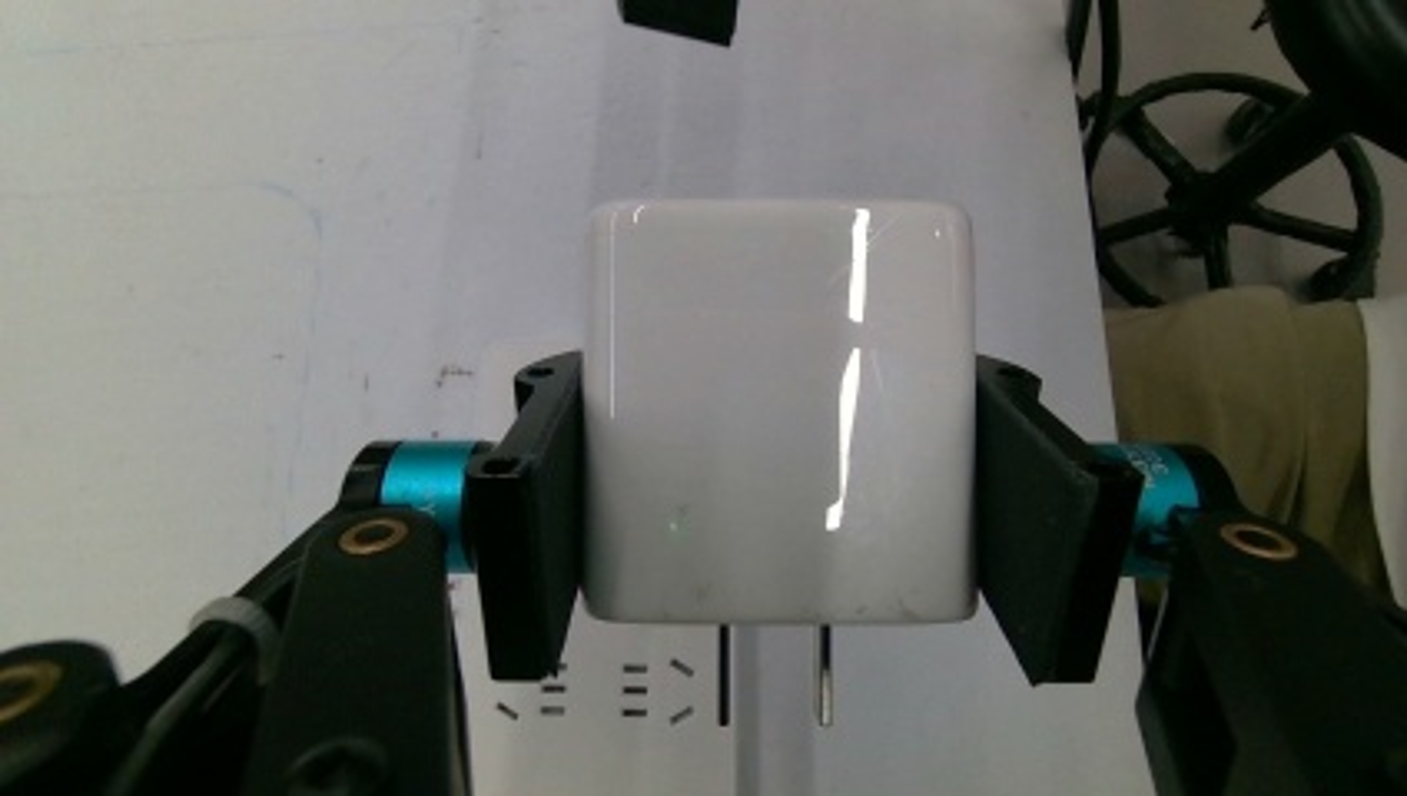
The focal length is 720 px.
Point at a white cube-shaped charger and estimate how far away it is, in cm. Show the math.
Pixel: (778, 339)
Edges: (779, 203), (779, 621)
Size in the image = 621 − 203 = 418 px
Real size ≈ 4.4 cm
Distance = focal length × real size ÷ size in the image = 720 × 4.4 ÷ 418 = 7.6 cm
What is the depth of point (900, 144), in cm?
27.9
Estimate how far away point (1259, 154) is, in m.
0.709
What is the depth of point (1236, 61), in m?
0.941
